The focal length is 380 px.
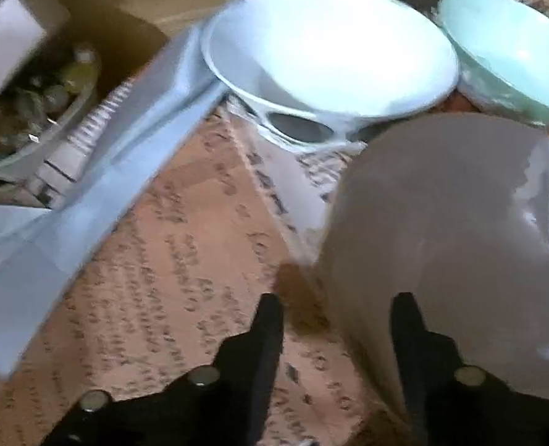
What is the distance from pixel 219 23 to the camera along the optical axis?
0.646 ft

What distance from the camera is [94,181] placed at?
7.37 inches

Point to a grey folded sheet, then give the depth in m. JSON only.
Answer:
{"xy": [29, 240], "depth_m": 0.171}

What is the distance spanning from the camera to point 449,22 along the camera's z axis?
21.6 centimetres

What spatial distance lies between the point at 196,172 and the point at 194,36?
0.080m

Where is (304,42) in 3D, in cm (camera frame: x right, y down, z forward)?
(1.7, -12.0, 23.3)

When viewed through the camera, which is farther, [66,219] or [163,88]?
[163,88]

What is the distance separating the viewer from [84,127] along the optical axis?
7.11 inches

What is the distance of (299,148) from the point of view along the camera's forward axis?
200 millimetres

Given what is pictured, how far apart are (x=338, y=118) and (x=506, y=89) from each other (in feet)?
0.359

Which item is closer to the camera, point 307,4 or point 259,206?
point 259,206

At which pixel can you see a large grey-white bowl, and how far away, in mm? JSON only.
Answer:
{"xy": [487, 240], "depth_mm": 161}

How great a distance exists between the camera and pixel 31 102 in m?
0.167

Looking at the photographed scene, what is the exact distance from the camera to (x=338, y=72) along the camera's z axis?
233mm

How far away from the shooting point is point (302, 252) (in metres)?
0.174

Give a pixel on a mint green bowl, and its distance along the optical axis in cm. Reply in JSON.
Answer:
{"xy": [524, 67], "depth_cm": 24.2}

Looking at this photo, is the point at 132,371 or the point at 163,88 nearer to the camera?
the point at 132,371

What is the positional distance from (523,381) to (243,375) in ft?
0.406

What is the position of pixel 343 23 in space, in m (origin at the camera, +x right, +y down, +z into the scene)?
(0.043, -0.134, 0.227)

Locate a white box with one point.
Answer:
(1, 50)

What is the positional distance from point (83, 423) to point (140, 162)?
15.2 centimetres
